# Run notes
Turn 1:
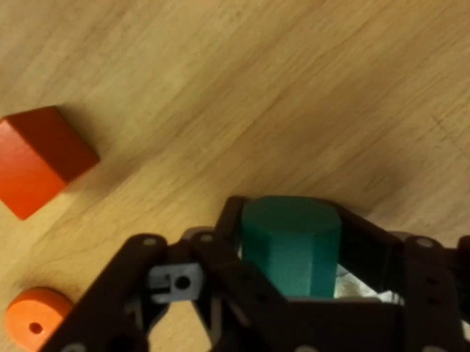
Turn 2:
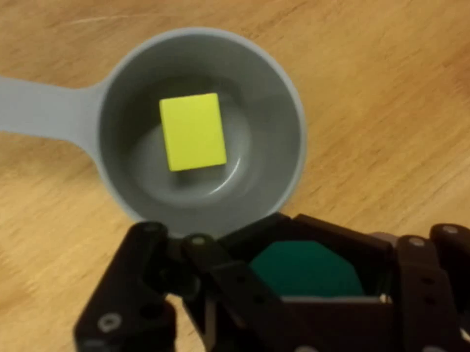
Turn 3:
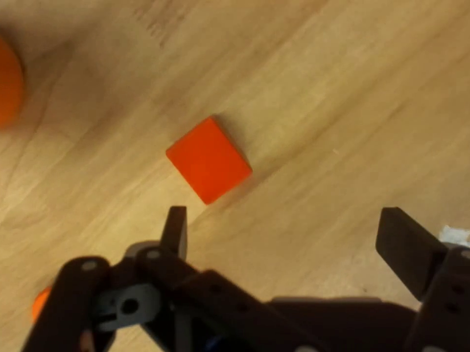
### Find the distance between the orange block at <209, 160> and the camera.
Maybe 16.5 centimetres.

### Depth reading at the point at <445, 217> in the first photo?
It's 16.0 centimetres away.

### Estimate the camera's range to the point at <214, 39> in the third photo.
Maybe 18.5 centimetres.

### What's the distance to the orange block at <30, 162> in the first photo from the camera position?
Looks like 12.8 centimetres.

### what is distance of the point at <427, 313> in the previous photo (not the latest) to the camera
It's roughly 8.3 centimetres from the lens.

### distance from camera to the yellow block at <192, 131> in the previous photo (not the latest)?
Looks like 16.3 centimetres.

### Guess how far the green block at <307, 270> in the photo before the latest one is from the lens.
Maybe 10.7 centimetres.

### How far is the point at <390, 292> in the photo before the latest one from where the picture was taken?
Depth: 9.5 centimetres.

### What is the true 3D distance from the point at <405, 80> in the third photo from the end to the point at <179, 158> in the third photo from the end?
approx 9.6 centimetres

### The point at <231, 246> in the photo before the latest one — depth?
It's 12.0 centimetres away.

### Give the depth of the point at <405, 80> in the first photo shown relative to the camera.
That's 14.3 centimetres.

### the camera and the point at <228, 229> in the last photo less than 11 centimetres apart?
no

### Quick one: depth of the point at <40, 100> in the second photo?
Depth: 13.2 centimetres.

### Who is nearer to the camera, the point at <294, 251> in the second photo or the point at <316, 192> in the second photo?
The point at <294, 251> in the second photo is nearer the lens.

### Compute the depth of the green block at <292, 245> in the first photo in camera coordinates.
13.1 centimetres, roughly.

